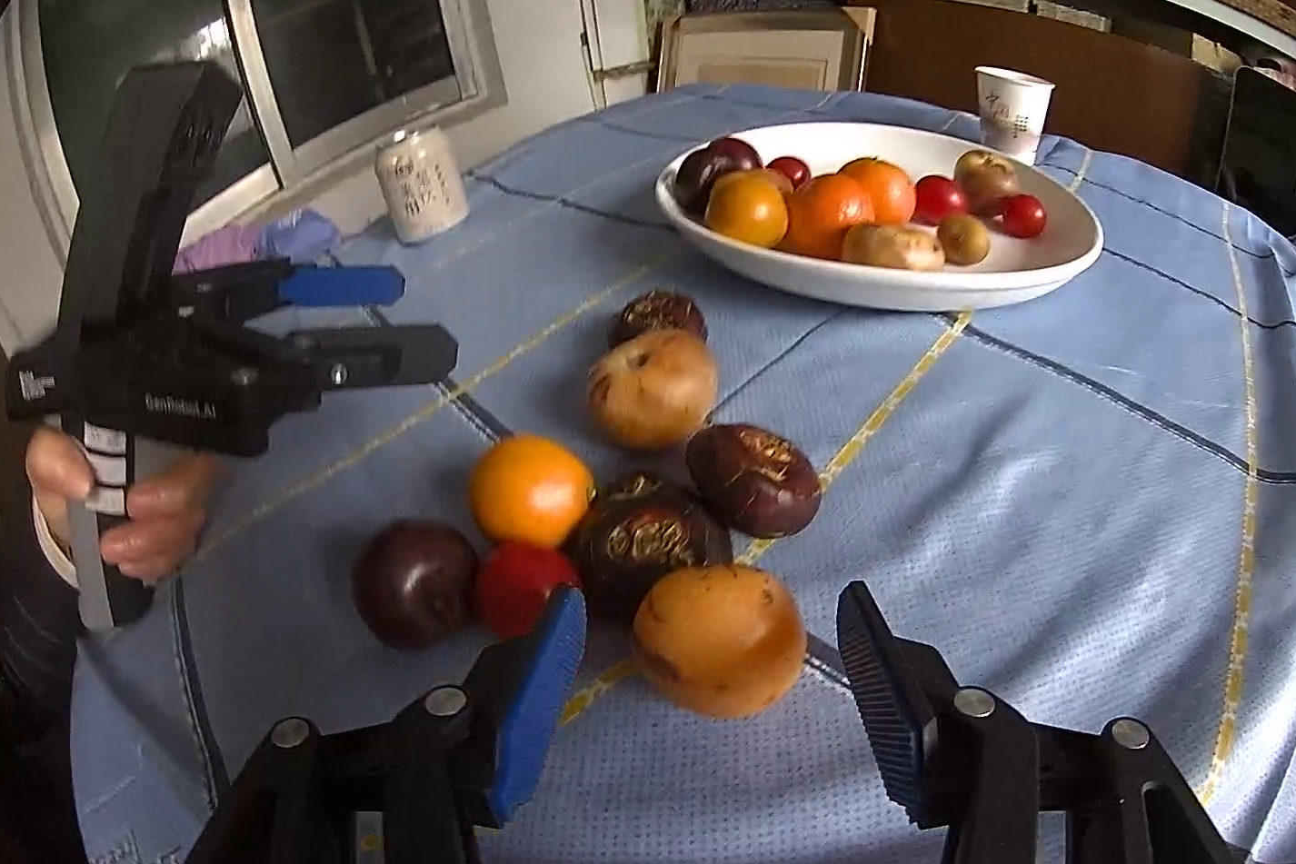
1. Width across the tan fruit located at [720, 642], please. Answer in a sentence.
In reality, the tan fruit located at [720, 642] is 3.9cm wide.
